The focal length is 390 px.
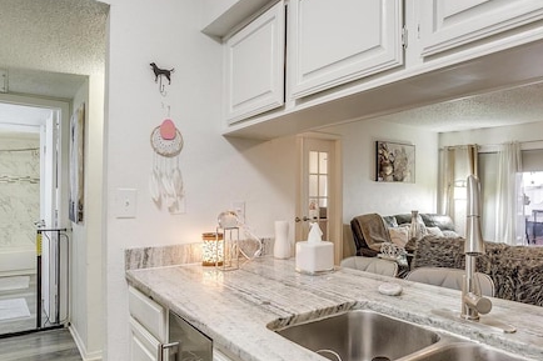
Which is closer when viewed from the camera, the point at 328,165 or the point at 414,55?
the point at 414,55

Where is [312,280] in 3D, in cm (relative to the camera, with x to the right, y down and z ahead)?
(17, 42, 156)

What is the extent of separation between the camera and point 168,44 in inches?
80.5

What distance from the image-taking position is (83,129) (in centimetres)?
315

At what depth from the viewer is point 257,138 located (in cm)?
225

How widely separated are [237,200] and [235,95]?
564 millimetres

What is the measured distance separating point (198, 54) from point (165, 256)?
1.06 meters

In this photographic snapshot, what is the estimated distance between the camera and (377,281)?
1.51 m

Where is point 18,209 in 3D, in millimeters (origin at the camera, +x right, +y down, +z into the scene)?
(-3649, 445, 6004)

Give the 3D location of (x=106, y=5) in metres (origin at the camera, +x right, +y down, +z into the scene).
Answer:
(-0.74, -0.79, 1.92)

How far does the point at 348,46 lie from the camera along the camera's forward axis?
128 cm

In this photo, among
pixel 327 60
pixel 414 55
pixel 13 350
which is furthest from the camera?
pixel 13 350

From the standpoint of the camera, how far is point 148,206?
6.37 ft

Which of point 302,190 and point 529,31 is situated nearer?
point 529,31

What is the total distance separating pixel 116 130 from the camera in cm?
189

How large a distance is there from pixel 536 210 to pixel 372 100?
5.91m

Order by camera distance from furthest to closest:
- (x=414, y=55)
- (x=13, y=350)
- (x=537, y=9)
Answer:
(x=13, y=350) → (x=414, y=55) → (x=537, y=9)

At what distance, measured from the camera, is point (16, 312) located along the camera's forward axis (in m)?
4.12

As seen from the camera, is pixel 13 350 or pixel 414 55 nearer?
pixel 414 55

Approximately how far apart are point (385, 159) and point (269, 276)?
4.83m

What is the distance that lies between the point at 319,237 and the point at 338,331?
22.3 inches

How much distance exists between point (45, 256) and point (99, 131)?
1938 mm

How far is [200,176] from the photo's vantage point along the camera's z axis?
2.09 m
